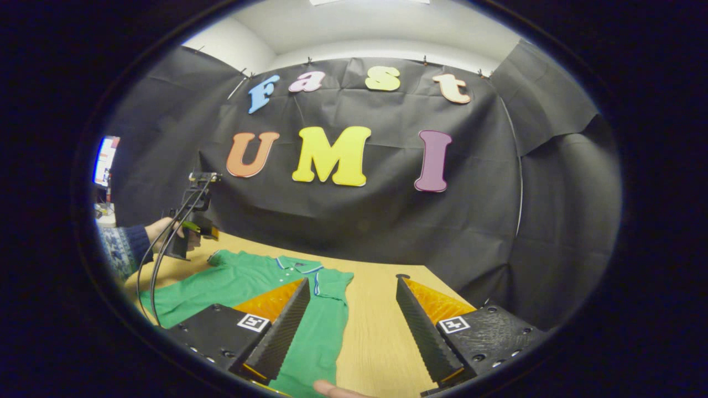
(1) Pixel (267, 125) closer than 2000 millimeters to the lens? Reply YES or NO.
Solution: YES.
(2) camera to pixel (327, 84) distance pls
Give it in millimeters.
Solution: 802 millimeters.
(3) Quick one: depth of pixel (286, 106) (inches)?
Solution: 32.7 inches.
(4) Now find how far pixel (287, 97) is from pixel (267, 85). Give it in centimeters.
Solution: 31.1 centimeters.
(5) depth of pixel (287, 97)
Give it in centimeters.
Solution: 83.6 centimeters.
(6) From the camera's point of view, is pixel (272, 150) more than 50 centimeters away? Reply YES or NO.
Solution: YES.
